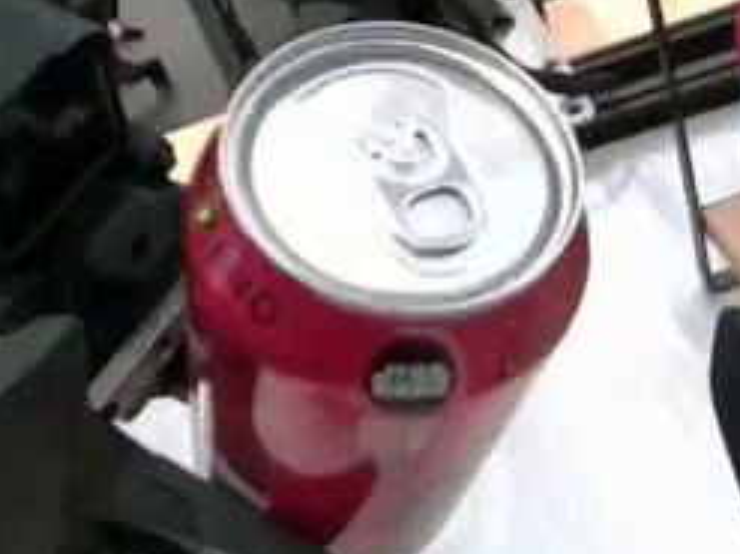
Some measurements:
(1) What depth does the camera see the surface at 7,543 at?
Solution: Approximately 8.1 cm.
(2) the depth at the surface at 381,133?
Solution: It's 15.3 cm away.
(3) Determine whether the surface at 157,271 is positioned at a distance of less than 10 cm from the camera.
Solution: Nope
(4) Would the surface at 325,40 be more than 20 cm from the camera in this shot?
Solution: Nope
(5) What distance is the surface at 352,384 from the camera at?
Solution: Maybe 14.7 cm.
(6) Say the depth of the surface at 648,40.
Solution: Estimated at 59.9 cm.
